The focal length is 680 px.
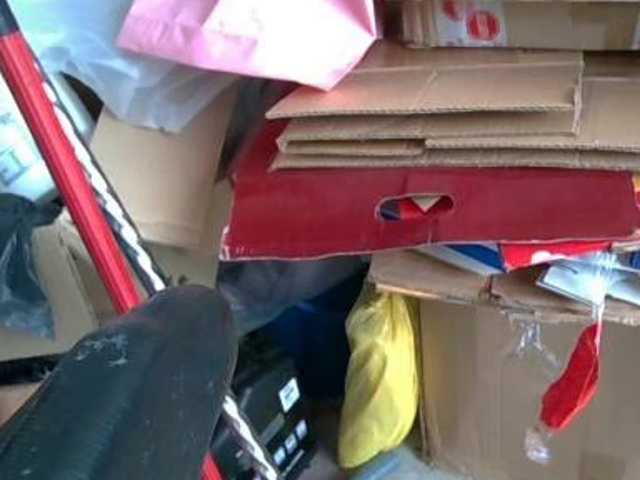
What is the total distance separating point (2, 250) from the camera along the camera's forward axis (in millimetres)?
627

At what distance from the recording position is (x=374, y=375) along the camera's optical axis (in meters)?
0.846

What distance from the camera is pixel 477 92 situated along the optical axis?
0.512m

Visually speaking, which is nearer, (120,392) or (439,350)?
(120,392)

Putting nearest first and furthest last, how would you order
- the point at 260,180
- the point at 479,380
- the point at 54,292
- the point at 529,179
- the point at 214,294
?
the point at 214,294 → the point at 529,179 → the point at 260,180 → the point at 54,292 → the point at 479,380

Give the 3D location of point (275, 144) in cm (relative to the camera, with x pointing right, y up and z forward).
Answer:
(-3.6, 8.0, 58.6)

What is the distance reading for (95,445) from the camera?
6.3 cm

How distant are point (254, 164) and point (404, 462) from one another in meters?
0.574

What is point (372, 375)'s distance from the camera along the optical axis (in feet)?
2.778

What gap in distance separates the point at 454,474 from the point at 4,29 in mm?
767

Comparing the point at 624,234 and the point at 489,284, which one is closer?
the point at 624,234

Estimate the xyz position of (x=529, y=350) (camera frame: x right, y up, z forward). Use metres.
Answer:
(0.182, -0.097, 0.570)

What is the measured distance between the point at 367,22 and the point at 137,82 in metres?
0.222

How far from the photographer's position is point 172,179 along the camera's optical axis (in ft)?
2.202

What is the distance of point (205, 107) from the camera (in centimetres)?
70.9

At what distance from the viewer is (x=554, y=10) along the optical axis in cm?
54.3

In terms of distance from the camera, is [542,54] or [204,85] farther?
[204,85]

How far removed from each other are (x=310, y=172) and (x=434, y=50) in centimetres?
16.9

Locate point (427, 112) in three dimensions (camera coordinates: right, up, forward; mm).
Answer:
(81, 95, 508)

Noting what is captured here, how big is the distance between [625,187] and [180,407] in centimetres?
43.3

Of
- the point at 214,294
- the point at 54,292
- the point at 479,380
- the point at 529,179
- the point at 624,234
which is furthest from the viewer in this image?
the point at 479,380

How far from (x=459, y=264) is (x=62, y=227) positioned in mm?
351

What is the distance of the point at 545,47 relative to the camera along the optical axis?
570mm
